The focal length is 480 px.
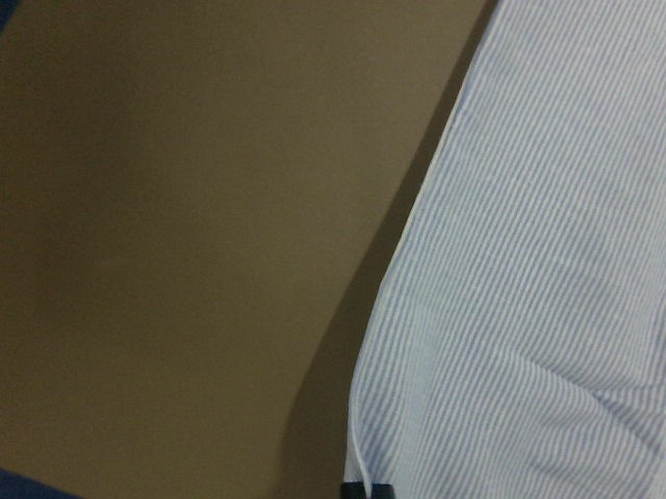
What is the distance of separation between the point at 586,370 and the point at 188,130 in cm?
17.0

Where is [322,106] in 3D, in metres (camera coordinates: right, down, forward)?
(-0.004, -0.052, 0.171)

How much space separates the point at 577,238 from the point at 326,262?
9.8cm

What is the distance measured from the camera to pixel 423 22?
0.585ft

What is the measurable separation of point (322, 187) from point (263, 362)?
6.4 cm

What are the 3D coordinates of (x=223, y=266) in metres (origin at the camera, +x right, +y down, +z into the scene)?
(-0.037, 0.005, 0.164)

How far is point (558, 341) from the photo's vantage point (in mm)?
182

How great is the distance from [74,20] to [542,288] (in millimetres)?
188

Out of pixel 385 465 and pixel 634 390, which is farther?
pixel 634 390

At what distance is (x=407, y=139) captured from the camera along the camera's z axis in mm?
177

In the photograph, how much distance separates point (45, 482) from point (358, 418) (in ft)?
0.334

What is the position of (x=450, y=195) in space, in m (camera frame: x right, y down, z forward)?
(0.043, -0.021, 0.178)

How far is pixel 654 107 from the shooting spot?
19.5cm

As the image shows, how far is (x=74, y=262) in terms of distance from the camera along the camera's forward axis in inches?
6.12

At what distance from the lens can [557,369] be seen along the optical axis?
0.183m

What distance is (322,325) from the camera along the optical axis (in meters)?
0.170

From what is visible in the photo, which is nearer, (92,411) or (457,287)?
(92,411)

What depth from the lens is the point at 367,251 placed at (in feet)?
0.569

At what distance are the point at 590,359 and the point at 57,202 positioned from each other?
196 millimetres

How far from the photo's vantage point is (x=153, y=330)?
160 mm

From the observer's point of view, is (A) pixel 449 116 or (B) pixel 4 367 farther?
(A) pixel 449 116
